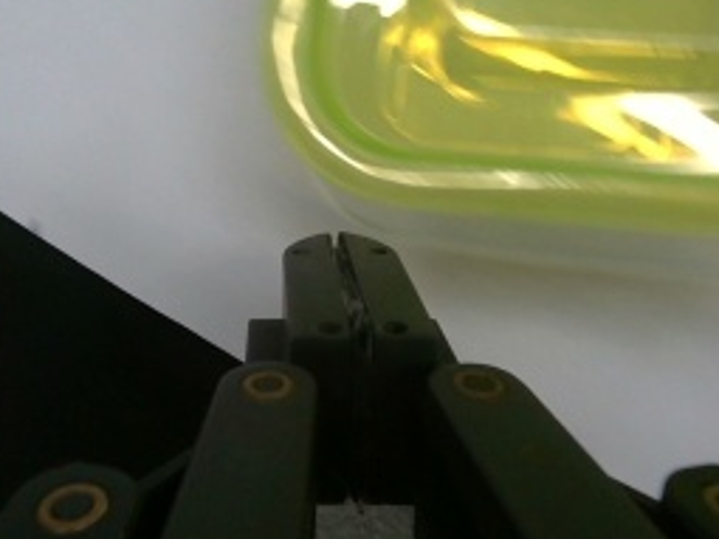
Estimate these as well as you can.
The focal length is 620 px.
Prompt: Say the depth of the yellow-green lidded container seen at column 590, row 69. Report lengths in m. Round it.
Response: Close to 0.14 m.

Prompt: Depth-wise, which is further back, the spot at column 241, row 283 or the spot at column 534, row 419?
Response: That would be the spot at column 241, row 283.

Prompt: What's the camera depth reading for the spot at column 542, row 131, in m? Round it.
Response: It's about 0.15 m away.

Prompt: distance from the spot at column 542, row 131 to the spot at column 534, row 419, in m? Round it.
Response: Around 0.09 m, point to point.

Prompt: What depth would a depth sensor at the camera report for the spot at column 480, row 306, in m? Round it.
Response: 0.14 m or so.

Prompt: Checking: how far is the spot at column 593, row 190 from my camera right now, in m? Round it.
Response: Depth: 0.14 m.

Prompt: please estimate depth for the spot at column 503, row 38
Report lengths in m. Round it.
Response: Maybe 0.14 m.

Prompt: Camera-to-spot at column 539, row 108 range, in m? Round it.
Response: It's 0.15 m away.

